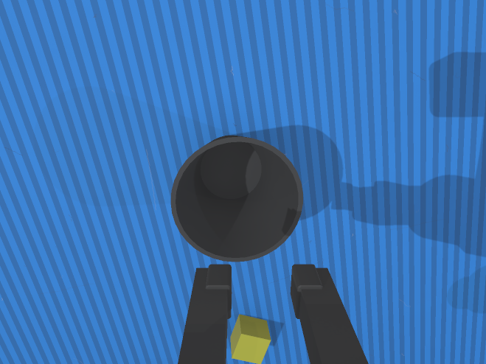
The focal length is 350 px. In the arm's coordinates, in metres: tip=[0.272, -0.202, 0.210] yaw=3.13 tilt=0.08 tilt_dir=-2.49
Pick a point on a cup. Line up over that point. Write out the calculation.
Cup: pixel (237, 199)
Going straight down, the gripper lands at: (237, 179)
Offset right in the image: about -0.001 m
Offset up in the image: about -0.018 m
Image right, in the arm's axes = (cos(yaw), sin(yaw)) = (cos(3.13), sin(3.13)) = (-1.000, 0.012)
Image up, in the arm's axes = (-sin(yaw), cos(yaw)) = (-0.012, -1.000)
Move = offset right * image right + offset up * image up = -0.001 * (-1.000, 0.012) + (-0.018) * (-0.012, -1.000) = (0.001, 0.018) m
New position = tip + move = (0.272, -0.202) + (0.001, 0.018) = (0.273, -0.184) m
Distance to move = sqrt(0.001^2 + 0.018^2) = 0.018 m
Already lined up (within 0.02 m)? 0.018 < 0.02, so yes
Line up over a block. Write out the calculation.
Block: pixel (250, 339)
Going straight down, the gripper lands at: (237, 179)
Offset right in the image: about 0.011 m
Offset up in the image: about -0.147 m
Image right, in the arm's axes = (cos(yaw), sin(yaw)) = (cos(3.13), sin(3.13)) = (-1.000, 0.012)
Image up, in the arm's axes = (-sin(yaw), cos(yaw)) = (-0.012, -1.000)
Move = offset right * image right + offset up * image up = 0.011 * (-1.000, 0.012) + (-0.147) * (-0.012, -1.000) = (-0.009, 0.147) m
New position = tip + move = (0.272, -0.202) + (-0.009, 0.147) = (0.263, -0.055) m
Distance to move = sqrt((-0.009)^2 + 0.147^2) = 0.147 m
Already lined up (within 0.02 m)? 0.147 >= 0.02, so no
